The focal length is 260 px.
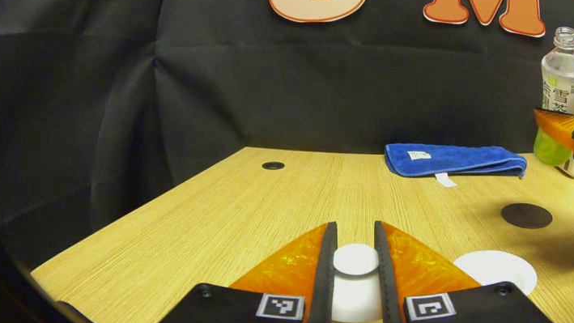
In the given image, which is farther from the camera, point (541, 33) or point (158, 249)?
point (541, 33)

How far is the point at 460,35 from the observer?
466 millimetres

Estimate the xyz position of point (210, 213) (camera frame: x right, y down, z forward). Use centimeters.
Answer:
(-12.9, 9.9, 41.1)

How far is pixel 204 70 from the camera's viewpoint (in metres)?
0.677

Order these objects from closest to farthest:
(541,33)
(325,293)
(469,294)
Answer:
1. (469,294)
2. (325,293)
3. (541,33)

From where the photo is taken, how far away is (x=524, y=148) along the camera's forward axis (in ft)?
1.758

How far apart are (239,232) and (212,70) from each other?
0.535m

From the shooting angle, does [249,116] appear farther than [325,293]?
Yes

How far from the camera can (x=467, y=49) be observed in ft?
1.563

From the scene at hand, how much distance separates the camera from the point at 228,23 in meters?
0.639

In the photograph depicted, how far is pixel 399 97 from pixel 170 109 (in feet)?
2.143

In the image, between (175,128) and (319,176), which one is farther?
(175,128)

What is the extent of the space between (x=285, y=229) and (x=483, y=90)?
619 mm

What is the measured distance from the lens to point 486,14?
40.3 centimetres

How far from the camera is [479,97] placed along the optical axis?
0.524 metres

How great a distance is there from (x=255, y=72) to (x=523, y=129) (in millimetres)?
812

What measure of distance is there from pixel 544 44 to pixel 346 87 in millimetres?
606

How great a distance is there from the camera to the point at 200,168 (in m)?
0.815

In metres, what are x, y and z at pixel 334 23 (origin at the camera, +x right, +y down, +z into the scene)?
(0.108, -0.399, 0.570)

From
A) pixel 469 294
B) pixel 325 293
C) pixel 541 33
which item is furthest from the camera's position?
pixel 541 33

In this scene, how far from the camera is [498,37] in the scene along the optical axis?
42.2 centimetres

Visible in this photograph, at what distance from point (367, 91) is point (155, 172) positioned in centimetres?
67.1

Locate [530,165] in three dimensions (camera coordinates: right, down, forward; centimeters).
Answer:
(63.1, 5.1, 46.5)
